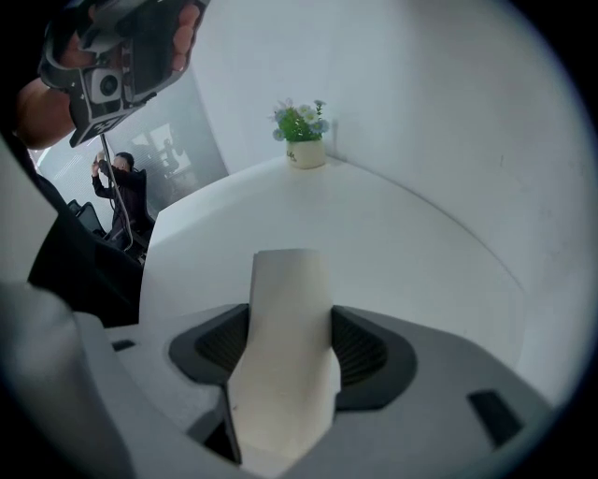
Depth check: is the spot at <225, 224> in front of the table seen at <401, 244> from the camera's point of view? (yes/no)
No
Work out how much farther the spot at <294, 200> lies from the camera than the spot at <362, 247> does.
97 mm
how far away is the spot at <339, 174> from the camera in this shot
349 mm
